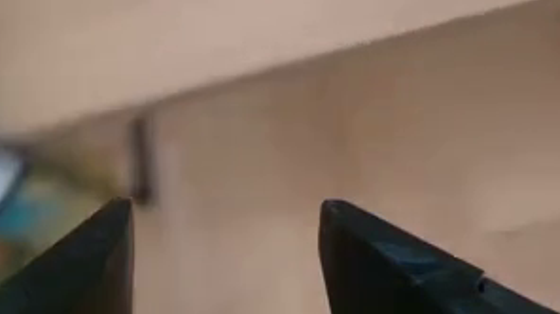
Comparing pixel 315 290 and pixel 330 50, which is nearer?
pixel 330 50

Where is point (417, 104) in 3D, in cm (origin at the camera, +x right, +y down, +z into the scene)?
(6.6, -2.6, 32.0)

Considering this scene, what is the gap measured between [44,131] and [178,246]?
0.145 m

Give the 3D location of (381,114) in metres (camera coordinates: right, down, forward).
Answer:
(0.049, -0.022, 0.322)

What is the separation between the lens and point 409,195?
311mm

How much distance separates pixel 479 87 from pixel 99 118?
0.644ft

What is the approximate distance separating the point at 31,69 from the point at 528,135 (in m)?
0.226

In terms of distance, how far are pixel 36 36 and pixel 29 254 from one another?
0.574 feet

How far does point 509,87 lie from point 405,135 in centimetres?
5.3

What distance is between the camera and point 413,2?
18.0 cm

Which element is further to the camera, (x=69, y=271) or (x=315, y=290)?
(x=315, y=290)

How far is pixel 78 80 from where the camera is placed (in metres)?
0.197

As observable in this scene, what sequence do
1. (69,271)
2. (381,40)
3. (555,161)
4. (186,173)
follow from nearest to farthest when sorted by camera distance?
1. (69,271)
2. (381,40)
3. (555,161)
4. (186,173)

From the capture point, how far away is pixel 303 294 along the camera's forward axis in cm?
31.2

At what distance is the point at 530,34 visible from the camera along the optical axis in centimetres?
31.7

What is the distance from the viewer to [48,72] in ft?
0.652

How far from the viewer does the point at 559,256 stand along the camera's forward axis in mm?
295

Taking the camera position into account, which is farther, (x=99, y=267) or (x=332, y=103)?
(x=332, y=103)

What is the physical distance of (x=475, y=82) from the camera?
31.7 centimetres

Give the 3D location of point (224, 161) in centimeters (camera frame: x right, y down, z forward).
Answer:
(-3.1, 0.2, 33.3)

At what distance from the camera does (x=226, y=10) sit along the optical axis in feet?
0.630

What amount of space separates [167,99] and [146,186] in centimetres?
15.4

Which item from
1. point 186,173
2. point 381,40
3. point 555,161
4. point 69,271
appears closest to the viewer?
point 69,271
